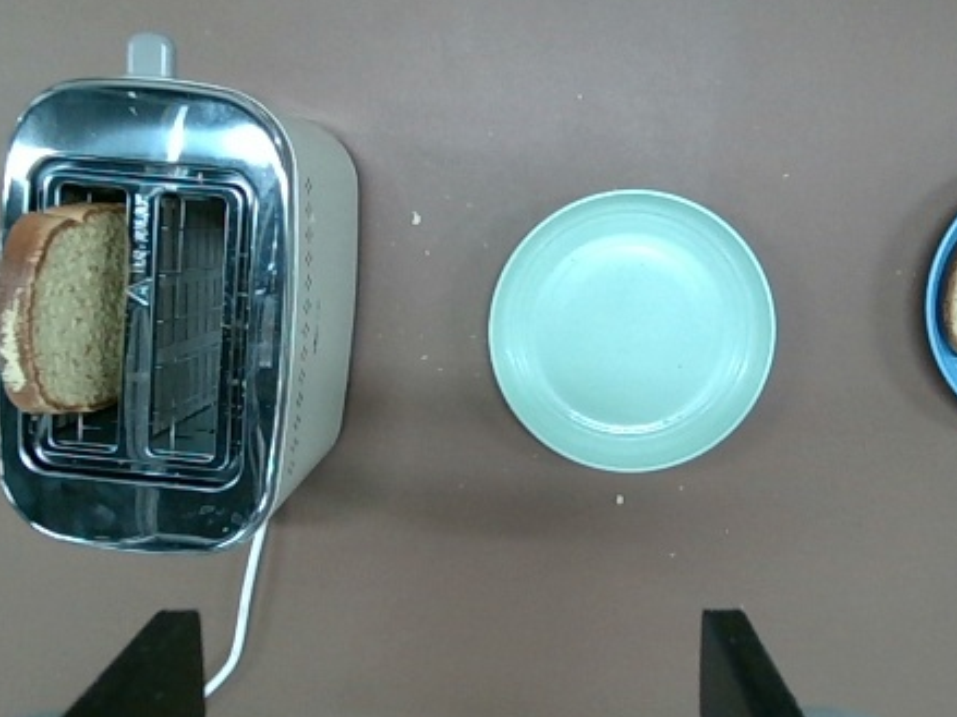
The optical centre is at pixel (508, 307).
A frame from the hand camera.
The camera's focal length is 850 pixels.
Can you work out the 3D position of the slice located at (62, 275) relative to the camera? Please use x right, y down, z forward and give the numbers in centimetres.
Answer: (-21.6, -1.6, 40.6)
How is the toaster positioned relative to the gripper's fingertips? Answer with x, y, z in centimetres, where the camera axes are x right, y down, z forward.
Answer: (-12.7, -12.1, 26.0)
